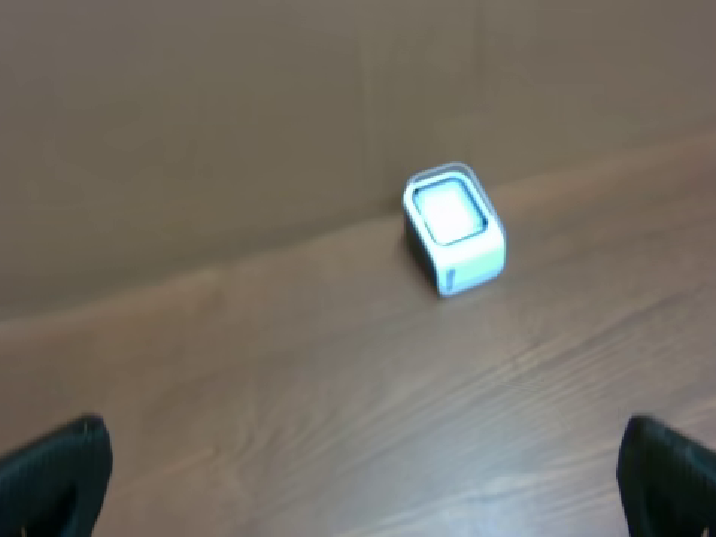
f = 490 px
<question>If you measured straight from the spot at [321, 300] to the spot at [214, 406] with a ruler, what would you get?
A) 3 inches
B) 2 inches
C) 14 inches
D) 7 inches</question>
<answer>D</answer>
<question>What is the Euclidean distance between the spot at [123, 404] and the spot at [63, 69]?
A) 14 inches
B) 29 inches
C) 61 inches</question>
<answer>A</answer>
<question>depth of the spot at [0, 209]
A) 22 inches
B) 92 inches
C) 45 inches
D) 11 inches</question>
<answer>A</answer>
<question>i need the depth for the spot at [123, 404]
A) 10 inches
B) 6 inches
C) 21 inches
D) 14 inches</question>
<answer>C</answer>
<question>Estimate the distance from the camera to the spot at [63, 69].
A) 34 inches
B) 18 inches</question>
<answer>B</answer>
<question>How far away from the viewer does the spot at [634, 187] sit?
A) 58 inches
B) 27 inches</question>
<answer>B</answer>
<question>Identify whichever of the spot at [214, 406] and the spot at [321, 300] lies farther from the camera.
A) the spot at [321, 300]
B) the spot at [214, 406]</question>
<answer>A</answer>
